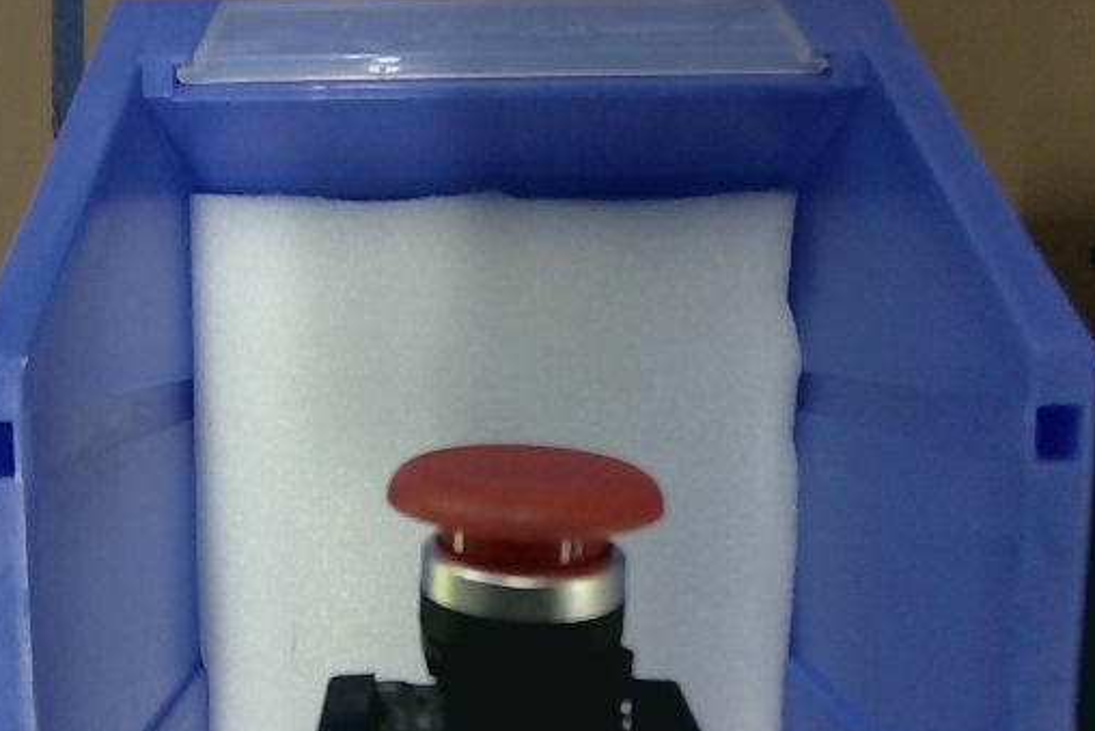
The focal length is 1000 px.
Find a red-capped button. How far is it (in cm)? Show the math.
Pixel: (511, 505)
Endpoints: (395, 507), (662, 507)
Apparent span = 662 − 395 = 267 px
True span ≈ 4.0 cm
Distance from the camera = focal length × true span ÷ apparent span = 1000 × 4.0 ÷ 267 = 15.0 cm
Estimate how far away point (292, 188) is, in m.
0.282
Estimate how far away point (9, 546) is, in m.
0.181
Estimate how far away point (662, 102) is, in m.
0.246
